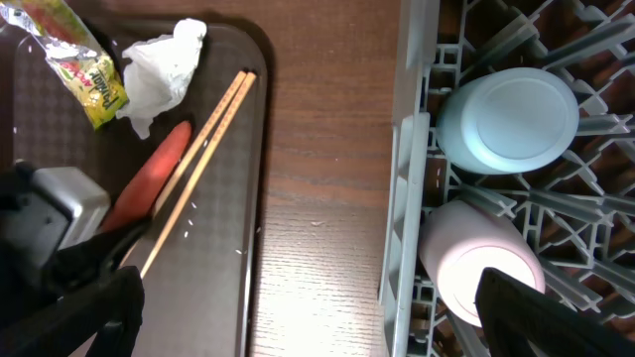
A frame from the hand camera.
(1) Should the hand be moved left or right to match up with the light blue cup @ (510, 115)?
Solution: right
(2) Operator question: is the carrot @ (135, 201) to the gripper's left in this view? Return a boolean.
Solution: true
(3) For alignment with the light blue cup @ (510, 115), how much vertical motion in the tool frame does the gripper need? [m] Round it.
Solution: up: 0.03
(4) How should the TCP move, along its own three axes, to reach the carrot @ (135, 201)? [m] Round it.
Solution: left: 0.17 / down: 0.07 / forward: 0.19
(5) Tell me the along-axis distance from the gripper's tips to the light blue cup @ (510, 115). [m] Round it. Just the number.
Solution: 0.10
